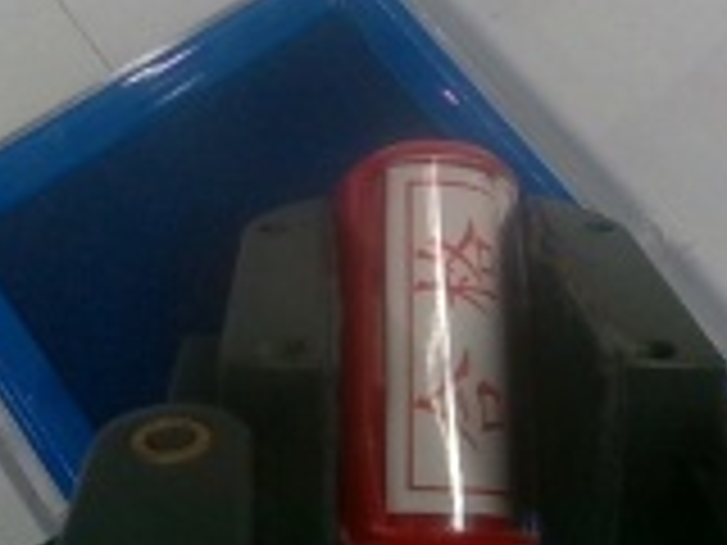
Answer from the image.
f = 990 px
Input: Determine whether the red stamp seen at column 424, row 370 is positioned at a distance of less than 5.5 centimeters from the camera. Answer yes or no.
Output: no
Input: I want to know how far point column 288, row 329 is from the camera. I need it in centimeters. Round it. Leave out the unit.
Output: 8
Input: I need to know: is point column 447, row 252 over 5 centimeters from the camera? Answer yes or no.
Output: yes
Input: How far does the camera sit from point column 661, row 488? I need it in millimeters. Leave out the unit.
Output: 76
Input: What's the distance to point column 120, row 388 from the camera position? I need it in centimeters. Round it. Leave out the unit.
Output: 13
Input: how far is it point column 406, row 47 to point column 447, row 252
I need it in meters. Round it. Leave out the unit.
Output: 0.07
